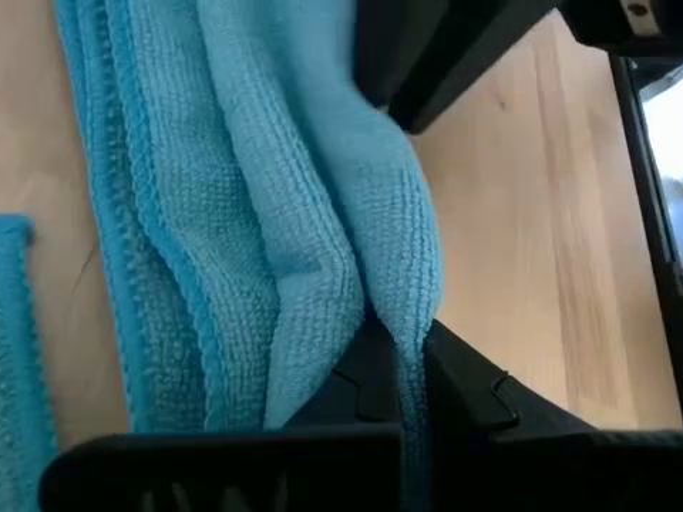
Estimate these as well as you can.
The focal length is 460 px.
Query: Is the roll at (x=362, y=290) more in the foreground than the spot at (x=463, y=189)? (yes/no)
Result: Yes
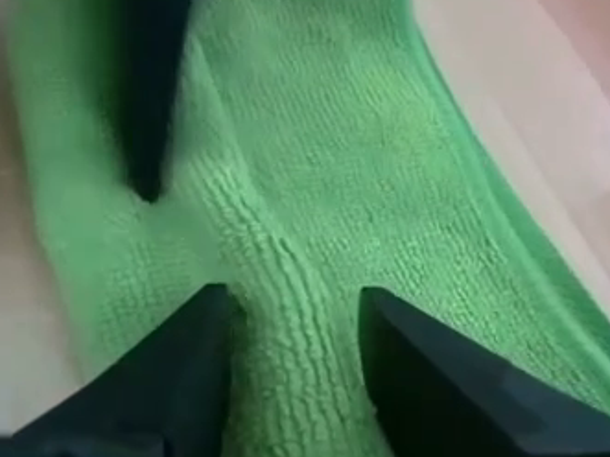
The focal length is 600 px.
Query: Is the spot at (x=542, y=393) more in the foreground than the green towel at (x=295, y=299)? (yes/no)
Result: Yes
